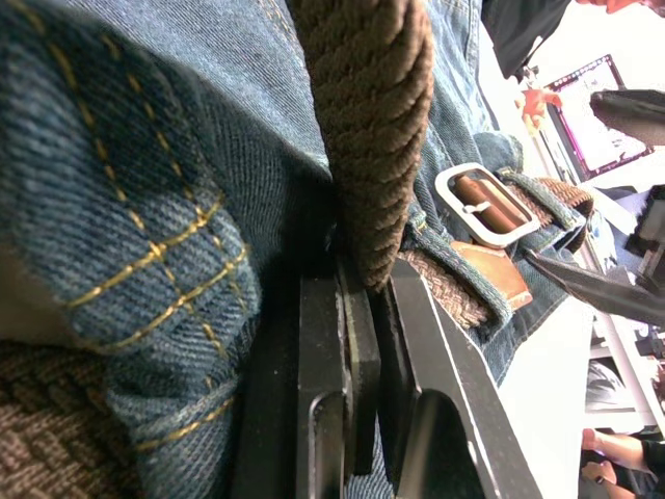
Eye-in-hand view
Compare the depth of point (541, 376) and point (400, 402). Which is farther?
Point (541, 376).
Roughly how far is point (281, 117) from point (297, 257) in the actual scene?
About 65 mm.
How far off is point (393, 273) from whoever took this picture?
About 74 mm.
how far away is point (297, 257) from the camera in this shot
About 79 mm.
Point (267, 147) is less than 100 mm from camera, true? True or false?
True.
